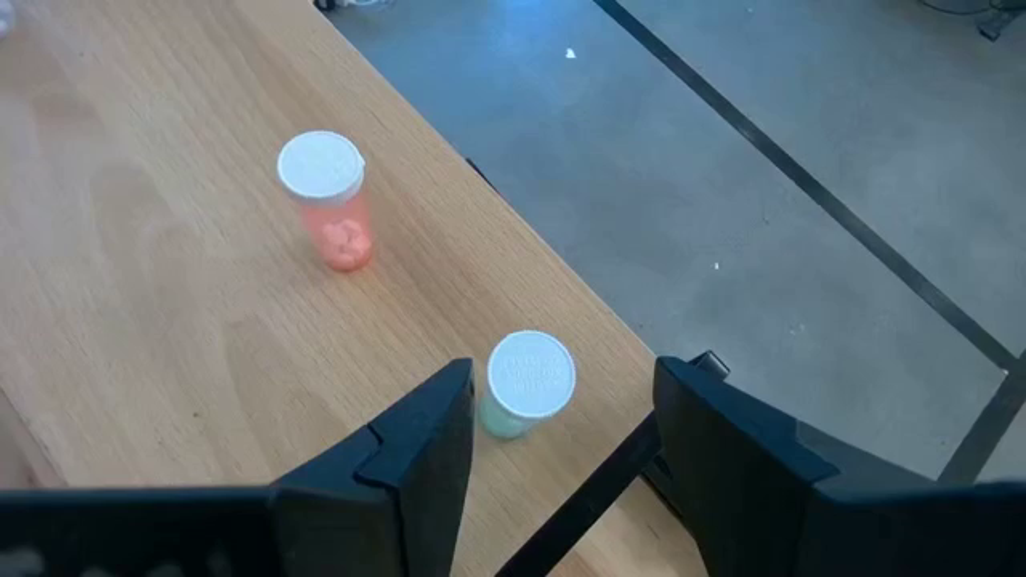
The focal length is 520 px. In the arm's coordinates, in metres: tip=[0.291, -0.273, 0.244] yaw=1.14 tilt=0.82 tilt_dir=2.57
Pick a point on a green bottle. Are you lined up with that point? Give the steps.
Green bottle: pixel (528, 385)
Spot straight below the gripper: (539, 420)
Offset right in the image ≈ -0.003 m
Offset up in the image ≈ 0.010 m
Image right, in the arm's axes = (cos(yaw), sin(yaw)) = (cos(1.14), sin(1.14)) = (0.418, 0.909)
Image up, in the arm's axes = (-sin(yaw), cos(yaw)) = (-0.909, 0.418)
Move = offset right × image right + offset up × image up = -0.003 × (0.418, 0.909) + 0.010 × (-0.909, 0.418) = (-0.010, 0.001) m
Goal = tip + move = (0.291, -0.273) + (-0.010, 0.001) = (0.281, -0.272) m
Distance to move = √((-0.010)² + 0.001²) = 0.010 m
Lined up (within 0.02 m)? 0.010 < 0.02, so yes
